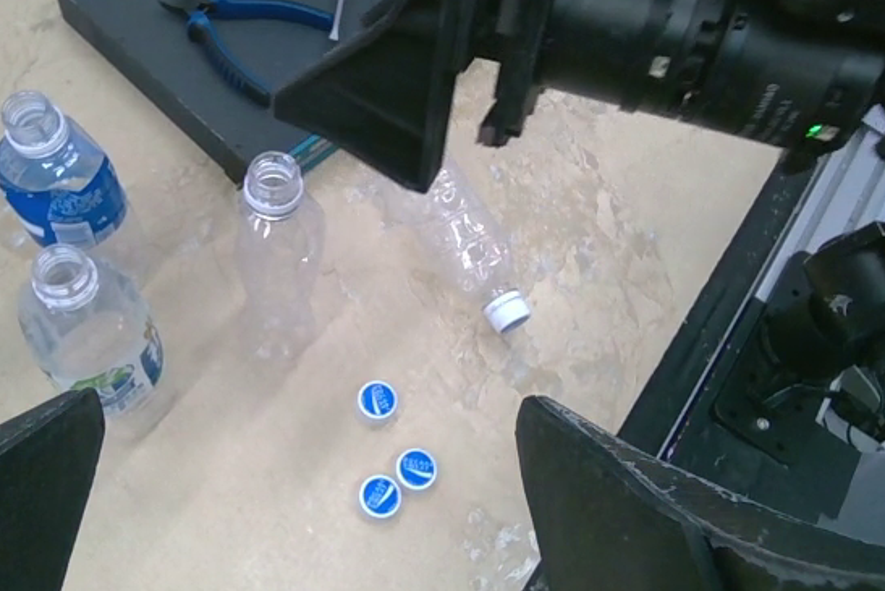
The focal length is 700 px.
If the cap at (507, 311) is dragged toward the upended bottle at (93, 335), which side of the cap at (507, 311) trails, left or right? right
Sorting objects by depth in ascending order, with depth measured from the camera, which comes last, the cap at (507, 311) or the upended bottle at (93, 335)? the cap
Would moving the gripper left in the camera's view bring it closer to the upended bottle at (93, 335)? yes
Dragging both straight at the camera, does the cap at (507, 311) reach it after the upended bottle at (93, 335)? yes
